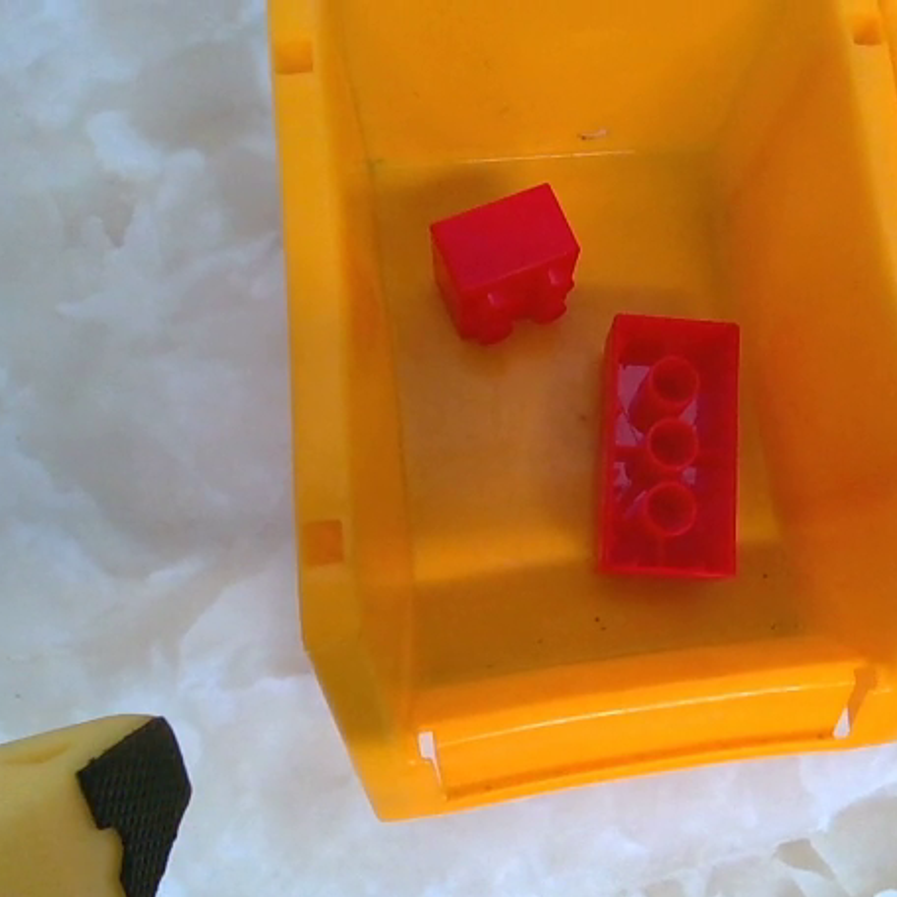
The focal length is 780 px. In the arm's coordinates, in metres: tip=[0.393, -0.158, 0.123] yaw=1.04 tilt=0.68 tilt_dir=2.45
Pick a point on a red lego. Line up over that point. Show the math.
Red lego: at (508, 254)
Going straight down, the gripper lands at: (517, 714)
Gap right in the image ~ -0.004 m
Gap up in the image ~ 0.106 m
Image right, in the arm's axes = (cos(yaw), sin(yaw)) = (cos(1.04), sin(1.04)) = (0.506, 0.862)
Image up, in the arm's axes = (-sin(yaw), cos(yaw)) = (-0.862, 0.506)
Move = gap right * image right + gap up * image up = -0.004 * (0.506, 0.862) + 0.106 * (-0.862, 0.506) = (-0.093, 0.050) m
Target = tip + move = (0.393, -0.158) + (-0.093, 0.050) = (0.300, -0.108) m
Distance to move = sqrt((-0.093)**2 + 0.050**2) = 0.106 m
Lined up already (within 0.02 m)? 0.106 >= 0.02, so no
